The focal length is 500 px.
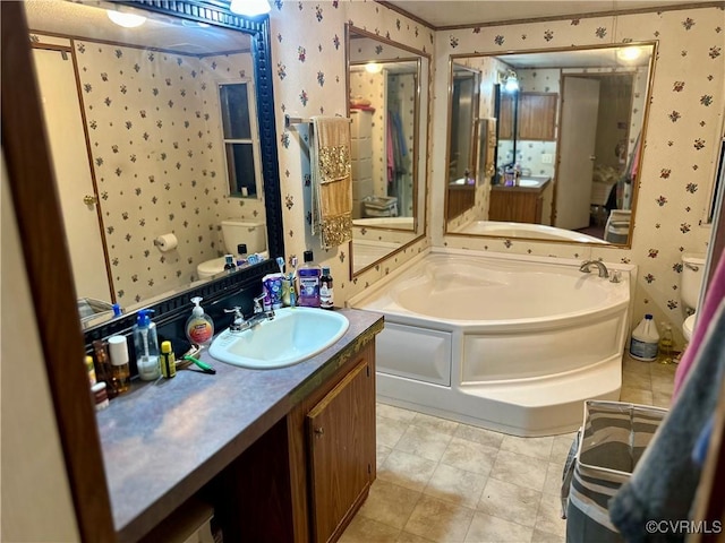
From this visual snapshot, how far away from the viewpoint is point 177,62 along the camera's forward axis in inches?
67.6

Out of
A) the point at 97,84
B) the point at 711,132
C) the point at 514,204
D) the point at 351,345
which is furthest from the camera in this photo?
the point at 514,204

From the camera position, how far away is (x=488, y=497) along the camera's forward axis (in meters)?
2.21

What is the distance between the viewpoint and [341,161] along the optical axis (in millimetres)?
2422

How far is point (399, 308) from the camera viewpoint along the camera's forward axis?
114 inches

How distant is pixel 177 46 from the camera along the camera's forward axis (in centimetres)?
170

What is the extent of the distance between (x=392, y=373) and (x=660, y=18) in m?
2.68

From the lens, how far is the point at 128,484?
3.56 feet

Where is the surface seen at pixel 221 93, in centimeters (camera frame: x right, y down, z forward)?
(-53, -67, 190)

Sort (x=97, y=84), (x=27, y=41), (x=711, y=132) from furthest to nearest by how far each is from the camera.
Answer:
(x=711, y=132)
(x=97, y=84)
(x=27, y=41)

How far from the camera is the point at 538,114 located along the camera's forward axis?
3.74 meters

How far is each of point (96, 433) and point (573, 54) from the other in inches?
141

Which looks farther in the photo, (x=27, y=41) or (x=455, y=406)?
(x=455, y=406)

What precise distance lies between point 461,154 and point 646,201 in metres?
1.31

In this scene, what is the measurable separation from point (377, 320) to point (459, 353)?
2.76ft

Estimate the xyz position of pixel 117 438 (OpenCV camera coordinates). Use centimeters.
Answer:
(-61, 42, 125)

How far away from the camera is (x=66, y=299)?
73 cm

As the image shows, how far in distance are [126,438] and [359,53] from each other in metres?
2.25

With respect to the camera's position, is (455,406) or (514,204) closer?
(455,406)

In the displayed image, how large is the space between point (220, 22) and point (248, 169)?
534 mm

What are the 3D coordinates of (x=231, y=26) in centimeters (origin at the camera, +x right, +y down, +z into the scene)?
(-48, -89, 184)

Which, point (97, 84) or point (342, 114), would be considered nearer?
point (97, 84)

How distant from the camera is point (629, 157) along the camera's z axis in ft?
11.1
